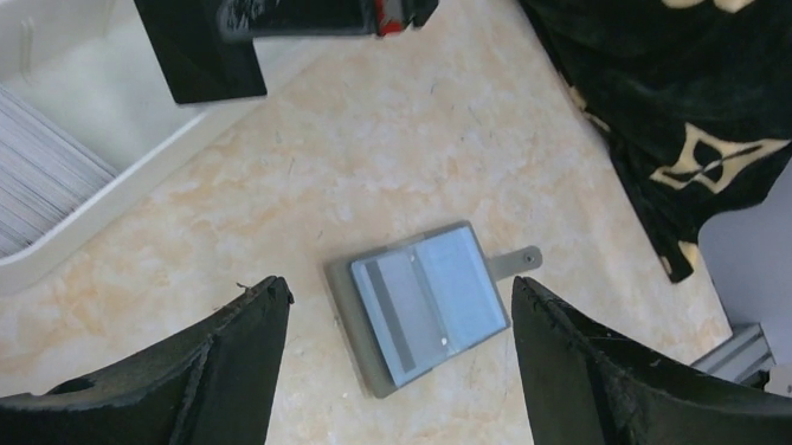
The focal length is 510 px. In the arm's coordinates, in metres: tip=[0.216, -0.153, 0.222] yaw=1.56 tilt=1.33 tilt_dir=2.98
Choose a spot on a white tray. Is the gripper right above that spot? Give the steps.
White tray: at (53, 36)
Where the gripper would land: (215, 372)
Error right in the image ~ -0.130 m
Error up in the image ~ 0.180 m
Image right, in the arm's axes = (cos(yaw), sin(yaw)) = (cos(1.56), sin(1.56)) = (0.011, 1.000)
Image up, in the arm's axes = (-sin(yaw), cos(yaw)) = (-1.000, 0.011)
Move = error right * image right + error up * image up = -0.130 * (0.011, 1.000) + 0.180 * (-1.000, 0.011) = (-0.181, -0.128) m
Target = tip + move = (0.216, -0.153) + (-0.181, -0.128) = (0.035, -0.281) m
Distance to move = sqrt((-0.181)**2 + (-0.128)**2) = 0.222 m
Lined up (within 0.02 m)? 0.222 >= 0.02, so no
